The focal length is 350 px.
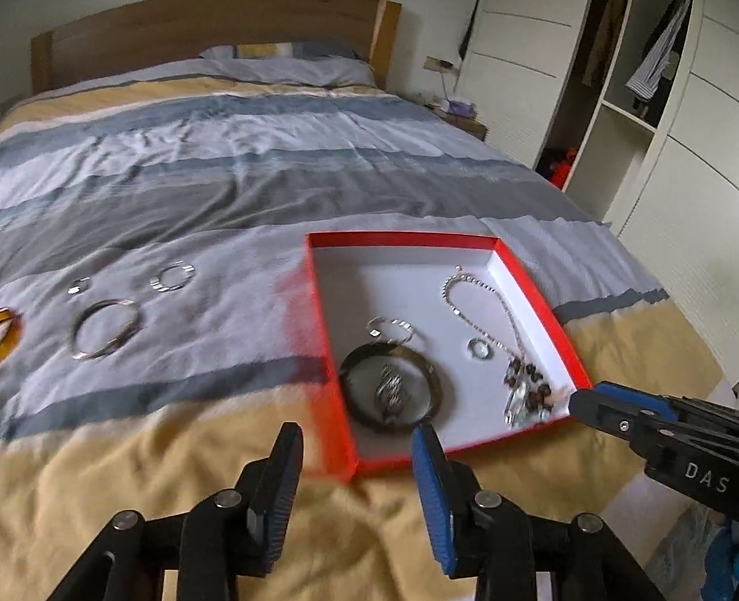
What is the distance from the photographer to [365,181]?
49.6 cm

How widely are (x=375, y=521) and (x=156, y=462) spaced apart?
137 millimetres

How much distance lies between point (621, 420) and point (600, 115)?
5.353ft

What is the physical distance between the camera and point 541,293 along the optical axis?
369 millimetres

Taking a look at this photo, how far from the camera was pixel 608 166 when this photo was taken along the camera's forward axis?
1.372 m

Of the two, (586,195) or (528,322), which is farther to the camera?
(586,195)

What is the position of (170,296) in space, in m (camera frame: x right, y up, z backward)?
(-0.173, 0.008, -0.271)

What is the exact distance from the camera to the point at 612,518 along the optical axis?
0.596 feet

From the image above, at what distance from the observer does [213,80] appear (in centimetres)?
104.2

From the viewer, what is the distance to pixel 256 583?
13.1cm

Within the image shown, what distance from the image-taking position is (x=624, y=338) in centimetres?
34.1

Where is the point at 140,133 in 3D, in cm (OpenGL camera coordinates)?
(-52.6, 41.4, -62.5)

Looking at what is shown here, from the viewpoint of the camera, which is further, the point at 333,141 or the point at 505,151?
the point at 505,151

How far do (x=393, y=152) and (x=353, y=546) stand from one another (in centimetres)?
64.4

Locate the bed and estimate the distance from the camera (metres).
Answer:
[178,172], 0.460 metres

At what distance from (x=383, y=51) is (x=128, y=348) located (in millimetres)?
1876

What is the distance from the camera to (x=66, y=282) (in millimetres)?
253

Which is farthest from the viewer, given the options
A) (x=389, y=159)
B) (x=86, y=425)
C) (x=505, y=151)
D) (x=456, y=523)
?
(x=505, y=151)

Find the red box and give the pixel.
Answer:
(329, 319)
